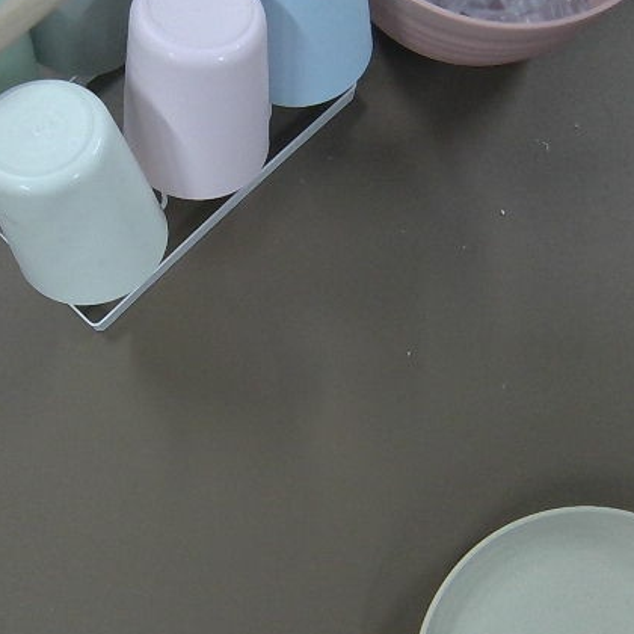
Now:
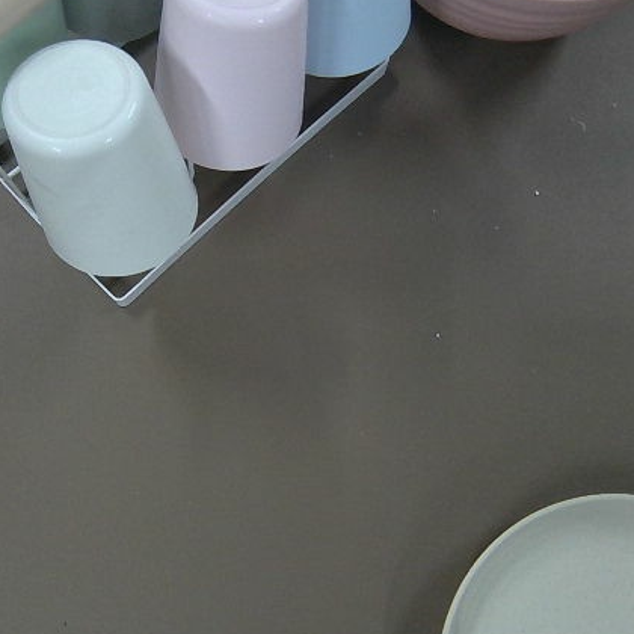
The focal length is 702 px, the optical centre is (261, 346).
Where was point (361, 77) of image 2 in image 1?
[327, 105]
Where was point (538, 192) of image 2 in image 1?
[504, 212]
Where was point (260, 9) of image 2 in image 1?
[220, 48]
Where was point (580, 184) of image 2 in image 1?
[545, 203]
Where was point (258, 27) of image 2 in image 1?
[219, 65]
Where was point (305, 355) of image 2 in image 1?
[280, 376]
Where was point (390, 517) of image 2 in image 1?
[365, 533]
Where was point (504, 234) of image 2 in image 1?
[472, 253]
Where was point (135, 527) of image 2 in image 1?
[114, 549]
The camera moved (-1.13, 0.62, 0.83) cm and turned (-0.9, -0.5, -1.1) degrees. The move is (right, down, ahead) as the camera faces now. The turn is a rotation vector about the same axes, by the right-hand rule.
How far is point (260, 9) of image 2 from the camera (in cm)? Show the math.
Match in image 1: (220, 48)
Lens distortion: small
With the camera's turn undone = (220, 48) rotated by (0.9, 0.5, 1.1) degrees = (232, 34)
Parallax in x = 232 - 260 = -28 px
Pixels from centre = 232 - 261 = -29 px
Depth = (focal length * move right - pixels from centre * move ahead) / parallax = (702 * (-1.13) - (-29) * 0.83) / (-28) = (-793.26 - (-24.07)) / (-28) = -769.19 / (-28) = 27.5 cm
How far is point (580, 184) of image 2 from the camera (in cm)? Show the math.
Match in image 1: (545, 203)
Lens distortion: small
With the camera's turn undone = (545, 203) rotated by (0.9, 0.5, 1.1) degrees = (556, 197)
Parallax in x = 556 - 580 = -24 px
Pixels from centre = 556 - 261 = 295 px
Depth = (focal length * move right - pixels from centre * move ahead) / parallax = (702 * (-1.13) - 295 * 0.83) / (-24) = (-793.26 - 244.85) / (-24) = -1038.11 / (-24) = 43.3 cm
